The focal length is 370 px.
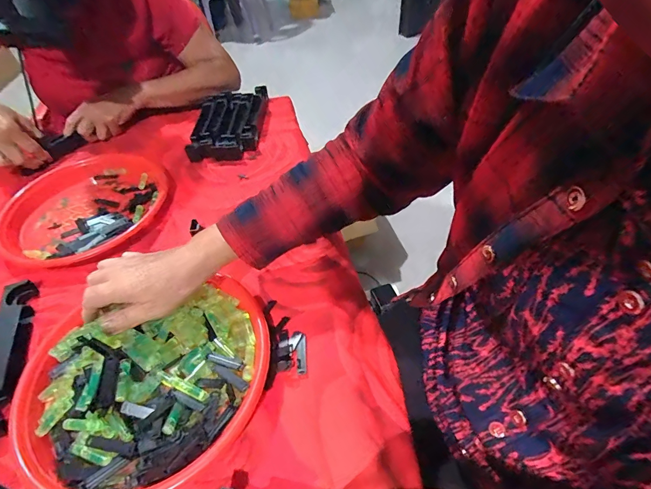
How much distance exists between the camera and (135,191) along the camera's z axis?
0.60 meters

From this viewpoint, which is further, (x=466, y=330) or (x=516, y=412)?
(x=466, y=330)

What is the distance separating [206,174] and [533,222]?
1.713ft

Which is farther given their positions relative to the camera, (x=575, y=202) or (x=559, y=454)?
(x=559, y=454)

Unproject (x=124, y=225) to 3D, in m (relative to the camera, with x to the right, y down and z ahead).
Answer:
(-0.299, -0.028, 0.528)

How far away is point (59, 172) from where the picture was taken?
0.61 metres

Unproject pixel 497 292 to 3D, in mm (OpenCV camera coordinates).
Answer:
(124, 36, 275)

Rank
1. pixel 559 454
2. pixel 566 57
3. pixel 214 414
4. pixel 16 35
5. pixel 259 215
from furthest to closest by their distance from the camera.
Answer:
1. pixel 16 35
2. pixel 259 215
3. pixel 214 414
4. pixel 559 454
5. pixel 566 57

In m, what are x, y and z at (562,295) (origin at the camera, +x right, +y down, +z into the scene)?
(0.142, 0.031, 0.230)

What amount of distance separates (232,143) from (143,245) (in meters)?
0.24

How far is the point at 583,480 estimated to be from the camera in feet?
0.84

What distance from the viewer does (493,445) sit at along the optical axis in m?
0.30

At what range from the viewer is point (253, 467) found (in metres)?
0.33

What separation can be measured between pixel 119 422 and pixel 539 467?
356mm

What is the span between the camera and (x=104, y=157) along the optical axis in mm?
645

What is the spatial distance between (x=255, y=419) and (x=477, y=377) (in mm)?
210

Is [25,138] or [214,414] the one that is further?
[25,138]

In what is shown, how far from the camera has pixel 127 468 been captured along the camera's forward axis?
0.31 m

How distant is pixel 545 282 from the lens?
23.5 cm

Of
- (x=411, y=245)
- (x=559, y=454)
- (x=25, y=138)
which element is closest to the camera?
(x=559, y=454)

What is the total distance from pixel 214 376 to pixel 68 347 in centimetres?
17.1

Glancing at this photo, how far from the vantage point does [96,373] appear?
0.35 meters

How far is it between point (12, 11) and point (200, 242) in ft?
1.55
